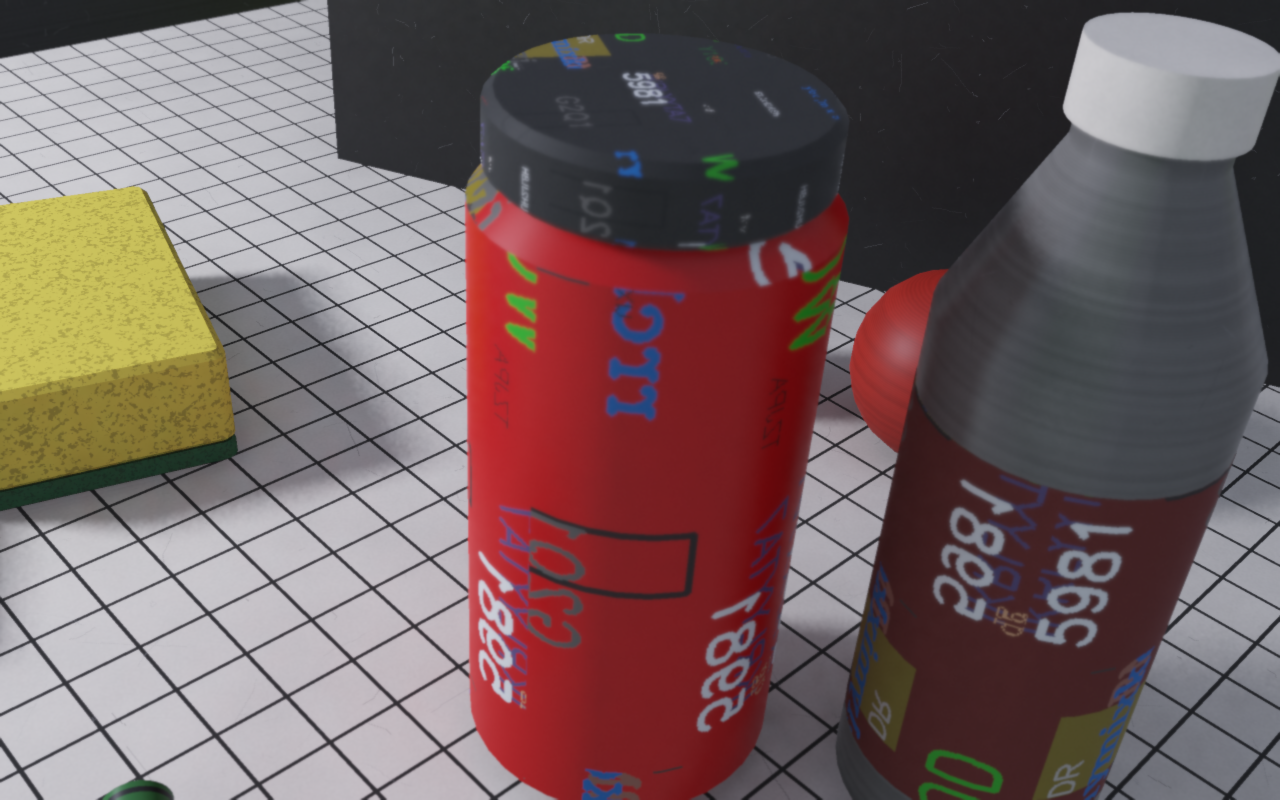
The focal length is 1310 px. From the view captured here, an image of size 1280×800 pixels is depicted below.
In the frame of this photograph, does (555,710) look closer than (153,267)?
Yes

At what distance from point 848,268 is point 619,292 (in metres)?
0.291

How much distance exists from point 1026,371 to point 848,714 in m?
0.105

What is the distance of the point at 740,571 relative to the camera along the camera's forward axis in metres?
0.247

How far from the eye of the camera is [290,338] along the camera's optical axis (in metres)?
0.431

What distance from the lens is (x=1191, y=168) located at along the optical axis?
0.669 feet

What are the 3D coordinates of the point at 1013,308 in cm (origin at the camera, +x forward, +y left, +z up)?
(21.7, -6.2, 1.5)

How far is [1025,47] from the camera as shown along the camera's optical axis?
42.2 centimetres

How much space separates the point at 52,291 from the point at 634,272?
0.781ft

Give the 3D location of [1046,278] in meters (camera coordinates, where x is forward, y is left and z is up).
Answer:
(0.214, -0.066, 0.020)

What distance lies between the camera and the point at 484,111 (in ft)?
0.707

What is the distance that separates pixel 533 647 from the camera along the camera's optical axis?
0.257m

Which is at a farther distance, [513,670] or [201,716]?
[201,716]

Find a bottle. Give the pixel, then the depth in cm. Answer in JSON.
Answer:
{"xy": [1067, 434], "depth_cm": 21.5}

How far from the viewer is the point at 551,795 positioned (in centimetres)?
27.7

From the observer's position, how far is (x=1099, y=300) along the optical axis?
8.24 inches

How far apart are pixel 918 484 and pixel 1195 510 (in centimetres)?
4.7

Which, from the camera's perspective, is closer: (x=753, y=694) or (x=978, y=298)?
(x=978, y=298)
